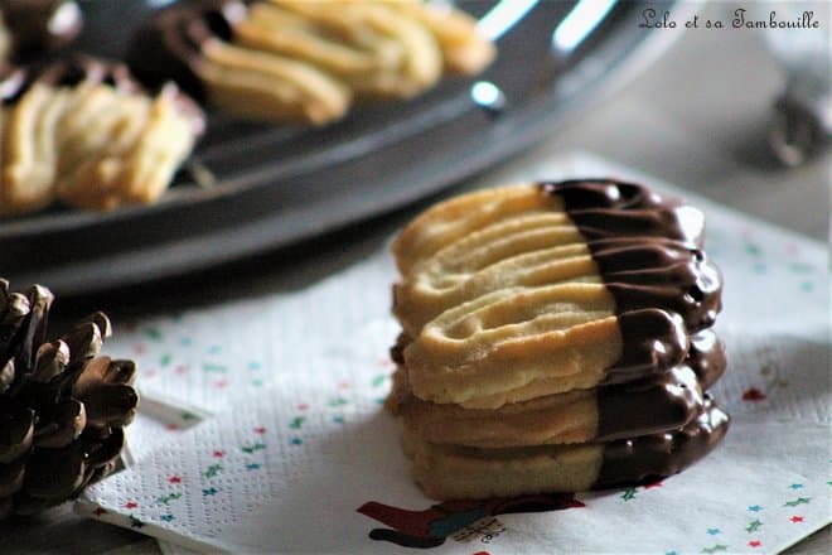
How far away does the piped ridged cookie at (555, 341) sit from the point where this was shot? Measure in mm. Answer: 340 millimeters
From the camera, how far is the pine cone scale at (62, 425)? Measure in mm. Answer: 342 millimeters
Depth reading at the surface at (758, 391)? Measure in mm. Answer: 383 millimeters
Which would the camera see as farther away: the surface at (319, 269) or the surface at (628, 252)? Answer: the surface at (319, 269)
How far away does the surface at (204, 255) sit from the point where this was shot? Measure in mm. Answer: 439 millimeters
